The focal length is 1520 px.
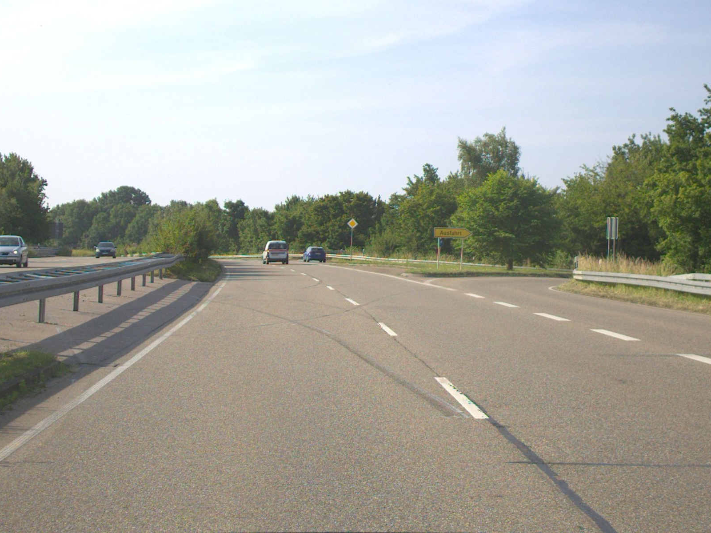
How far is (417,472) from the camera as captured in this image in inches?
394

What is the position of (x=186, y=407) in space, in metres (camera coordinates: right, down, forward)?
(-1.54, 1.28, 13.82)

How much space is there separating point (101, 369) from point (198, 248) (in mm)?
45034

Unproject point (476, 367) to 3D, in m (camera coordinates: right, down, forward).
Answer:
(1.46, 1.22, 18.46)

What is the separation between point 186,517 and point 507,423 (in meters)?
4.90

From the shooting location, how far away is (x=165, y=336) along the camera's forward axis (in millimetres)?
23922

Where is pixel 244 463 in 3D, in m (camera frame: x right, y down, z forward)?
(-0.76, 1.34, 10.45)

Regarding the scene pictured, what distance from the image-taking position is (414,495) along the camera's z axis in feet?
30.2

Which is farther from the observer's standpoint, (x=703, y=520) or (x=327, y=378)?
(x=327, y=378)

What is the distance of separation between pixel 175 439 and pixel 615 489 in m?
3.74

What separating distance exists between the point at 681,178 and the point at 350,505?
54378mm

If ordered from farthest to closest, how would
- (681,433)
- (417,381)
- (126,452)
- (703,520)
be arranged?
(417,381), (681,433), (126,452), (703,520)

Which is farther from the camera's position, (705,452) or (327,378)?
(327,378)

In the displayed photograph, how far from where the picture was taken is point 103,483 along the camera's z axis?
9484 mm

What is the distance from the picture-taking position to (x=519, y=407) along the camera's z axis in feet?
46.1

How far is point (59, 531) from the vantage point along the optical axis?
801 cm

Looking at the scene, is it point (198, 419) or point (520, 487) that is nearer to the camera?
point (520, 487)

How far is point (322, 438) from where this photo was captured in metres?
11.8

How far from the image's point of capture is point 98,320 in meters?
26.1

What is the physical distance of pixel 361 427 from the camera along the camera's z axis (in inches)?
492

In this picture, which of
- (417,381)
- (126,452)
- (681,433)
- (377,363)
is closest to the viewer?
(126,452)

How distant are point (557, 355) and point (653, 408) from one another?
6.21 meters

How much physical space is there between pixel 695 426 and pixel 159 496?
540cm
